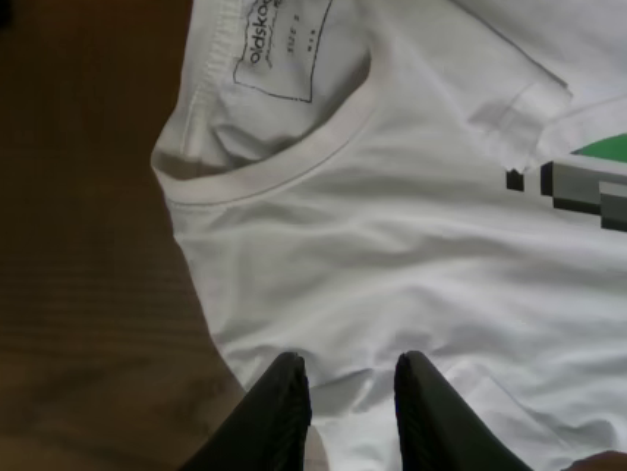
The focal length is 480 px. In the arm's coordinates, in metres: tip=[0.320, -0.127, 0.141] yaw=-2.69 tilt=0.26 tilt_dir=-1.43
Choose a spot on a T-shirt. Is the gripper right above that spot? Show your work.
T-shirt: pixel (594, 280)
Going straight down, the gripper lands at: (326, 215)
Error right in the image ~ 0.140 m
Error up in the image ~ -0.036 m
Image right, in the arm's axes = (cos(yaw), sin(yaw)) = (cos(-2.69), sin(-2.69)) = (-0.900, -0.436)
Image up, in the arm's axes = (-sin(yaw), cos(yaw)) = (0.436, -0.900)
Move = error right * image right + error up * image up = 0.140 * (-0.900, -0.436) + (-0.036) * (0.436, -0.900) = (-0.142, -0.029) m
Goal = tip + move = (0.320, -0.127) + (-0.142, -0.029) = (0.178, -0.156) m
Distance to move = sqrt((-0.142)**2 + (-0.029)**2) = 0.145 m
Lined up (within 0.02 m)? 0.145 >= 0.02, so no
